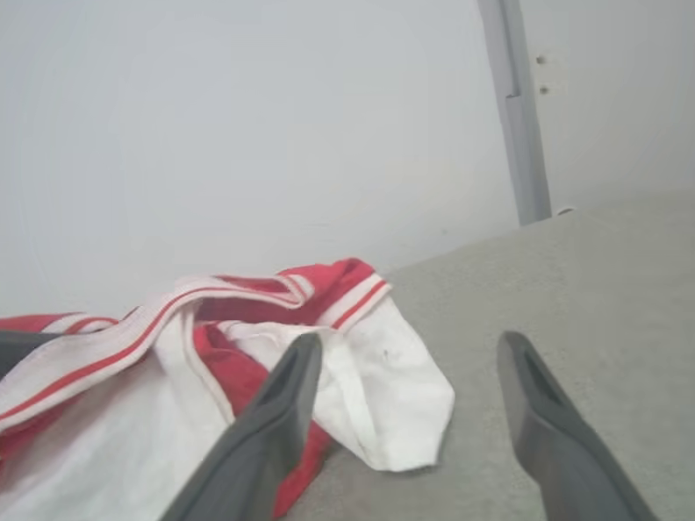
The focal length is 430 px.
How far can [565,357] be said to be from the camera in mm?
241

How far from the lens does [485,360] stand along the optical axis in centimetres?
26.3

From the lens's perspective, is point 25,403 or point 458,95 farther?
point 458,95

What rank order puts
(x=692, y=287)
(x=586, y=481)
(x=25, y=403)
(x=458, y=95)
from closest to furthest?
(x=586, y=481) → (x=25, y=403) → (x=692, y=287) → (x=458, y=95)

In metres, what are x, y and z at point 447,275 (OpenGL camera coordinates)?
(0.087, -0.013, -0.367)

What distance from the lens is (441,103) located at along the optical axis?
54.1 centimetres

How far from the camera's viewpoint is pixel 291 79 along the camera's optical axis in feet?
1.73

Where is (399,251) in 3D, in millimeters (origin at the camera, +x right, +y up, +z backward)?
(76, 13, -619)

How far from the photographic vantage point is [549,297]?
292mm

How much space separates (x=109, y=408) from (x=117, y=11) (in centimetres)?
48.0

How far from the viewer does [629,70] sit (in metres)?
0.54

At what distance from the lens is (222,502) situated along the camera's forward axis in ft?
0.22

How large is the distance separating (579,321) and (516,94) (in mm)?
393

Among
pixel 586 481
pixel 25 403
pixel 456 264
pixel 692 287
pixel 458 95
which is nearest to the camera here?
pixel 586 481

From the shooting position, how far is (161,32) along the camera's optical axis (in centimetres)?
50.2

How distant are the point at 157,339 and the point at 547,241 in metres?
0.31

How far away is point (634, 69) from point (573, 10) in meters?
0.12

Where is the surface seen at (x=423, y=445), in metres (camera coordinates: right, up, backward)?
(0.038, -0.093, -0.213)

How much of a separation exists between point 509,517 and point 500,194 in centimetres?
48.1

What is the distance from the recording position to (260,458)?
0.07 meters

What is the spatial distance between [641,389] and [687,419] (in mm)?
25

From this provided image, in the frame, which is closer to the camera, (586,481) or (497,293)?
(586,481)

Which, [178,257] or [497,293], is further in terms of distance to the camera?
[178,257]
